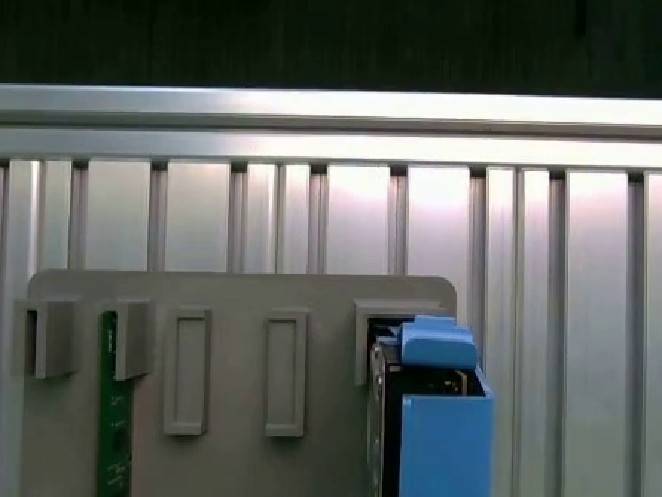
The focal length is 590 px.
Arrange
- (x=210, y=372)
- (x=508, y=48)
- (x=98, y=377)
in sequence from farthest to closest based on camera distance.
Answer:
(x=508, y=48)
(x=210, y=372)
(x=98, y=377)

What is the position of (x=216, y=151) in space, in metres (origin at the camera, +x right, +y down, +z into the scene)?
(-0.056, -0.048, 0.301)

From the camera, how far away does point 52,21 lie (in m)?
1.187

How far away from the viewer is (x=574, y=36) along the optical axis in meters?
1.125

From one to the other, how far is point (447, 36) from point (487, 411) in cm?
112.2

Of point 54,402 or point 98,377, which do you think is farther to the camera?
point 54,402

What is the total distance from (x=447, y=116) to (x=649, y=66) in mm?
1039

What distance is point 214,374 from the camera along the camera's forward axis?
0.282 metres

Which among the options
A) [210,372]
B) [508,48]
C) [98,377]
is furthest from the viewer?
[508,48]

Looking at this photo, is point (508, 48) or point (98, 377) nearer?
point (98, 377)

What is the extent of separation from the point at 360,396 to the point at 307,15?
101.8cm

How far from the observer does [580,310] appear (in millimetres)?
281

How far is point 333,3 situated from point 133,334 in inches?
40.20

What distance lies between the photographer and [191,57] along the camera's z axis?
1.161 metres

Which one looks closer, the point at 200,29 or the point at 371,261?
the point at 371,261

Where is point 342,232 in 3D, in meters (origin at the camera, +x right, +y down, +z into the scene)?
(0.006, -0.007, 0.293)

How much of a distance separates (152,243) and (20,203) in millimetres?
69

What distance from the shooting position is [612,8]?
112.8 cm

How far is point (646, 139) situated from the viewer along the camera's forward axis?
289 mm

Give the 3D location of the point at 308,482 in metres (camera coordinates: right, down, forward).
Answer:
(-0.010, 0.112, 0.276)

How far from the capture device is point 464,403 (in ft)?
0.412

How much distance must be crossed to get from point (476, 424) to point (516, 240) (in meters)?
0.180

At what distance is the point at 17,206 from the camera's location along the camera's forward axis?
305 millimetres
